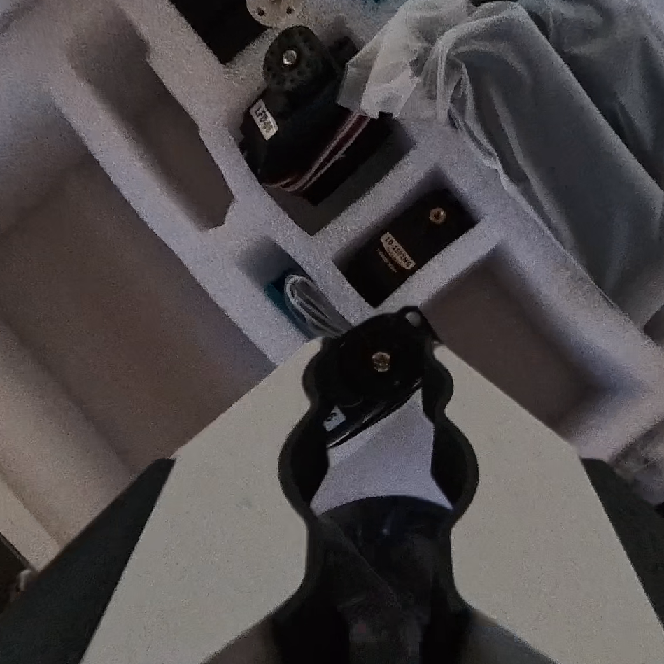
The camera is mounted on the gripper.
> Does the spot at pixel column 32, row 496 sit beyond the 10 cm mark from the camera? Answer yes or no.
yes
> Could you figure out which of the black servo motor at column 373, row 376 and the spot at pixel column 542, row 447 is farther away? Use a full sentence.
Out of the black servo motor at column 373, row 376 and the spot at pixel column 542, row 447, the one further from the camera is the black servo motor at column 373, row 376.
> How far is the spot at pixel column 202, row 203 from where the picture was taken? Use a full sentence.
From the viewpoint of this photo, the spot at pixel column 202, row 203 is 25.7 cm away.
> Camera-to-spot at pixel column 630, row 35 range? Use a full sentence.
The spot at pixel column 630, row 35 lies at roughly 19.0 cm from the camera.
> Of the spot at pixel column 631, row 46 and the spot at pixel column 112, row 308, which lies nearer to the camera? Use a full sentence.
For the spot at pixel column 631, row 46 versus the spot at pixel column 112, row 308, closer to the camera is the spot at pixel column 631, row 46.
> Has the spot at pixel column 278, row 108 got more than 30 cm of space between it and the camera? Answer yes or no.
no
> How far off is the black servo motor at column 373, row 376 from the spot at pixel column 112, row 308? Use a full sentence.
Taking depth into account, the spot at pixel column 112, row 308 and the black servo motor at column 373, row 376 are 17.0 cm apart.
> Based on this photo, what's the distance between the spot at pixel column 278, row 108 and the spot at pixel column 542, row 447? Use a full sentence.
A string stretched from the spot at pixel column 278, row 108 to the spot at pixel column 542, row 447 would measure 15.2 cm.
